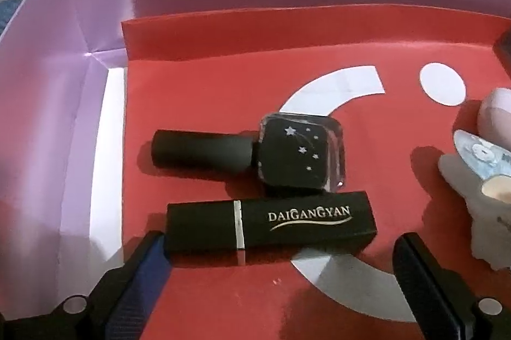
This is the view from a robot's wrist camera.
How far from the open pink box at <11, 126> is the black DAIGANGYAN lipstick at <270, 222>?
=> approximately 105 millimetres
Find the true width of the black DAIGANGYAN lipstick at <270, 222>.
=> approximately 19 millimetres
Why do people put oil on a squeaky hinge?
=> Oil reduces the friction between the moving parts, so the hinge turns smoothly and quietly.
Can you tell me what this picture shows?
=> A gripper is reaching toward two black cosmetic items lying on a red surface with white shapes, beside a lilac side wall and part of a pale plush-looking object.
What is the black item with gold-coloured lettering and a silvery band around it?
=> A lipstick tube
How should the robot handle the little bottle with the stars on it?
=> Grip it gently but securely and avoid dropping it, as the bottle may break and spill.
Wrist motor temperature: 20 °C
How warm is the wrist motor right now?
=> The wrist motor is at 20 °C.
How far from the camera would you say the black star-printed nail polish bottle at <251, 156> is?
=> approximately 130 millimetres
